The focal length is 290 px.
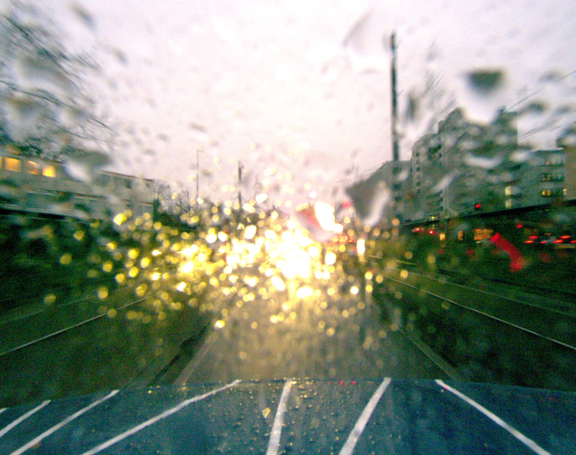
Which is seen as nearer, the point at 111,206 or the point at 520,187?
the point at 111,206

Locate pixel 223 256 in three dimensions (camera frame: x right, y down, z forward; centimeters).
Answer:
(-235, 108, 1068)

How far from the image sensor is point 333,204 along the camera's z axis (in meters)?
28.3

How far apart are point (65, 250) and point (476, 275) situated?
17524 millimetres

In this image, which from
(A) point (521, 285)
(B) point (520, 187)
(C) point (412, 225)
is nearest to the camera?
(A) point (521, 285)

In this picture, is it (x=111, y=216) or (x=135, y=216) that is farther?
(x=135, y=216)

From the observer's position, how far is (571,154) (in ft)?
130

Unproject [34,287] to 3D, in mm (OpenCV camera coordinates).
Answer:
(-7988, 1891, 9199)

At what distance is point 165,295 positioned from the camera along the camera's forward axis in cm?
572

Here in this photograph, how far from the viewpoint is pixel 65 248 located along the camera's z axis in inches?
562

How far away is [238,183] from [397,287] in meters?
10.9

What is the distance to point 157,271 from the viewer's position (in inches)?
232

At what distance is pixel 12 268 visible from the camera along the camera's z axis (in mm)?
11534

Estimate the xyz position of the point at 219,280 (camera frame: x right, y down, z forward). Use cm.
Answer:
(-229, 177, 970)

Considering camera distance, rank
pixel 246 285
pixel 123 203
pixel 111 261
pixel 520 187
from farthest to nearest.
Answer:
pixel 520 187 → pixel 123 203 → pixel 111 261 → pixel 246 285

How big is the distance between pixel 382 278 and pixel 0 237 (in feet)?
45.5

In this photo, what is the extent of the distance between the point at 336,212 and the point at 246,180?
579 inches

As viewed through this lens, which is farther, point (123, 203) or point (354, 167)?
point (123, 203)

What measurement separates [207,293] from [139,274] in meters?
3.05

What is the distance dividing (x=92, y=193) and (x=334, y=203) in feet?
79.2

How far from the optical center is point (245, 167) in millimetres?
15441

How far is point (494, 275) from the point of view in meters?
9.24

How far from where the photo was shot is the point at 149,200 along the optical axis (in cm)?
3474
